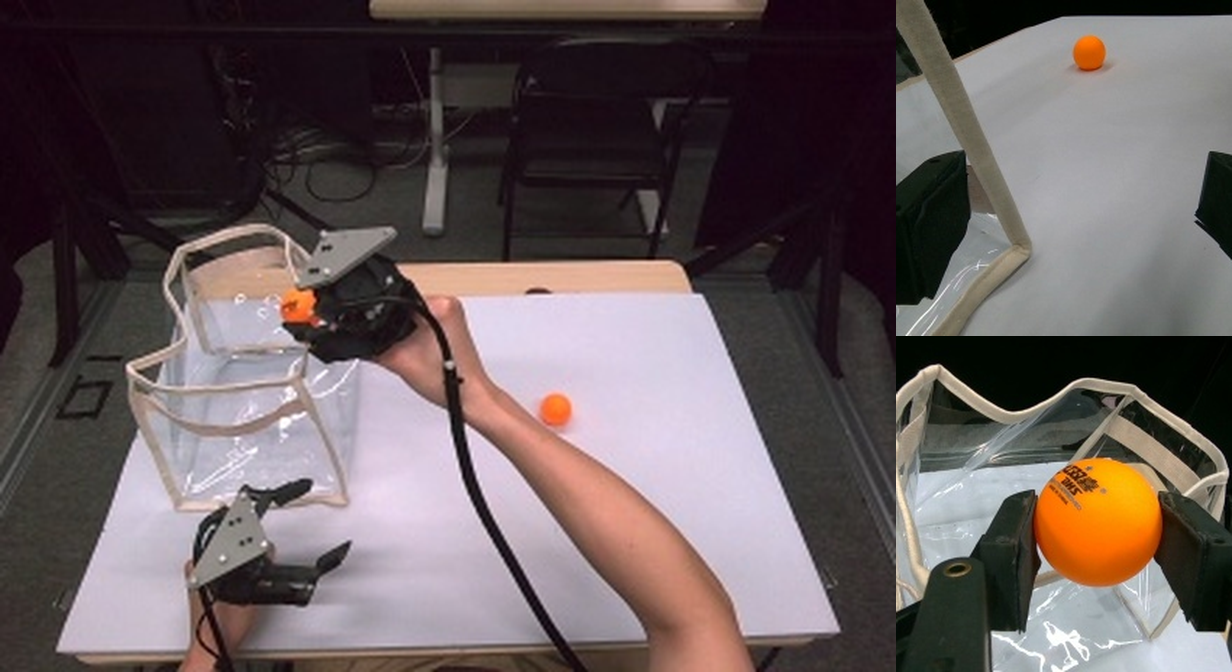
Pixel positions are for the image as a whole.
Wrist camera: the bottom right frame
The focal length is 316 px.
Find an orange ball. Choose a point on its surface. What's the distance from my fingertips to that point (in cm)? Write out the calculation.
Where the fingertips would meet: at (1095, 516), depth: about 11.2 cm
Orange ball: at (1098, 522), depth: about 6.9 cm
Forward = object depth - fingertip depth = 6.9 - 11.2 = -4.3 cm
Right of the fingertips: about -0.3 cm
Down from the fingertips: about -0.1 cm
Distance = sqrt(forward^2 + right^2 + down^2) = sqrt((-4.3)^2 + (-0.3)^2 + (-0.1)^2) = 4.3 cm
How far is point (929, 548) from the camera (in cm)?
35.0
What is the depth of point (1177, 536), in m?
0.078
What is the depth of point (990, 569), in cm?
6.7
